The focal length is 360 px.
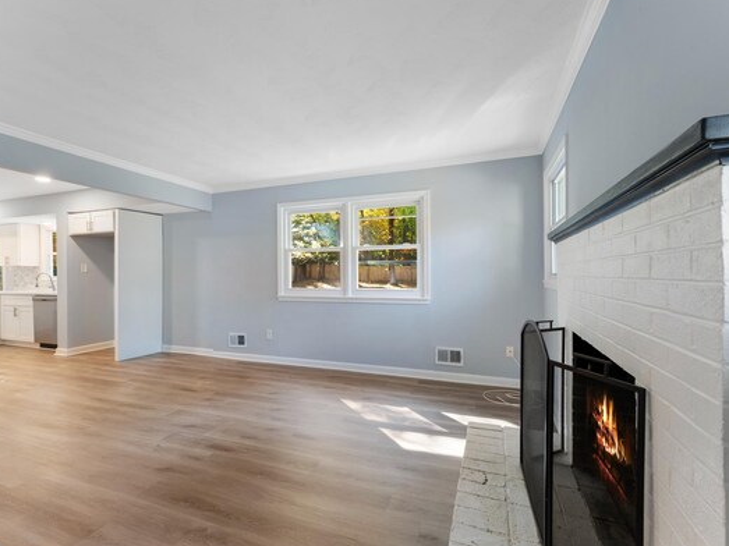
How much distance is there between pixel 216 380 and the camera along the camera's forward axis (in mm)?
4014

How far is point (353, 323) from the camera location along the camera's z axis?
4.45 meters

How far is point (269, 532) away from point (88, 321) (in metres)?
5.51

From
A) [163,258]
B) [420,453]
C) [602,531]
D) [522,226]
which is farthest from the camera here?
[163,258]

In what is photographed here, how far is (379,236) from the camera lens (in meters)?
4.42

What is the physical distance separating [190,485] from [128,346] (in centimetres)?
374

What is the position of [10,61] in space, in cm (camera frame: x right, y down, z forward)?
(-207, -123, 201)

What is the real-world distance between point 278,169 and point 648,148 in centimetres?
377

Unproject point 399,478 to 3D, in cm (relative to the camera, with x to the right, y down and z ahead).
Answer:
(20, 121, 212)

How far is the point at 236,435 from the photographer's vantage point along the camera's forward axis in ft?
8.73

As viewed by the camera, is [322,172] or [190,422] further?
[322,172]

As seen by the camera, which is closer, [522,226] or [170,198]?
[522,226]

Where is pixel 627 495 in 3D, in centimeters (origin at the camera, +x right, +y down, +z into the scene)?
(84, 71, 119)

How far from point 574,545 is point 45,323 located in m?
7.37

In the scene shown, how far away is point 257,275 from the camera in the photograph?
494cm

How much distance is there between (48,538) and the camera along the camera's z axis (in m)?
1.57

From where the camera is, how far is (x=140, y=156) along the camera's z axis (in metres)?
3.73

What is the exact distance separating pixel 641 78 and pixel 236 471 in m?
2.74

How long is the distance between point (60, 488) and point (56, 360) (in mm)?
4032

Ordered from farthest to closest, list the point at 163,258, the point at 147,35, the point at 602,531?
the point at 163,258
the point at 147,35
the point at 602,531

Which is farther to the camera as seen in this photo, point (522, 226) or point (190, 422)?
point (522, 226)

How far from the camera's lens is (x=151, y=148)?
351cm

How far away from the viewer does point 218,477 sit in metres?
2.11
